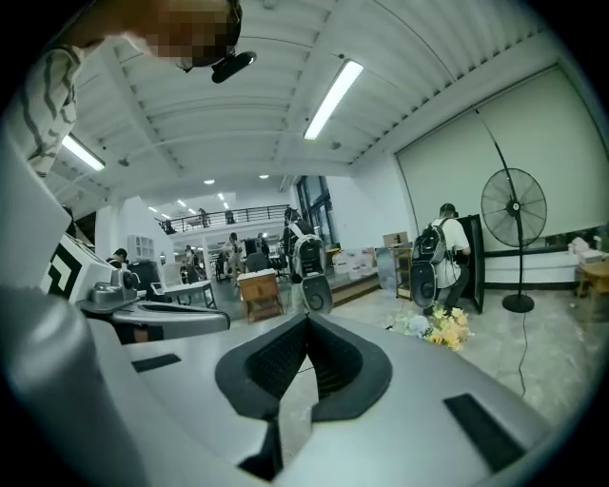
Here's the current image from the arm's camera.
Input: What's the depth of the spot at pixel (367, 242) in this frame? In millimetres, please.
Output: 3343 mm
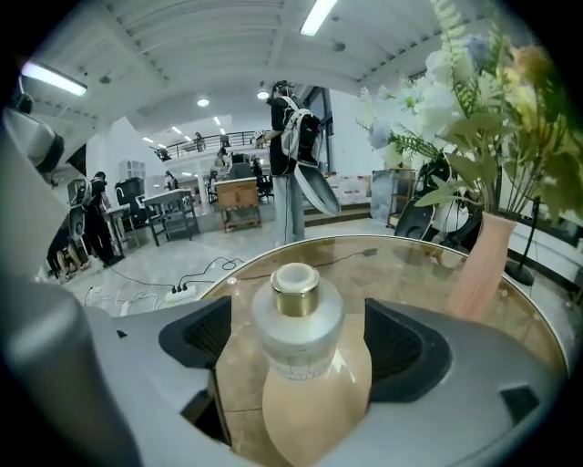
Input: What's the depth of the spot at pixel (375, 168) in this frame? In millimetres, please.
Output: 2383 mm
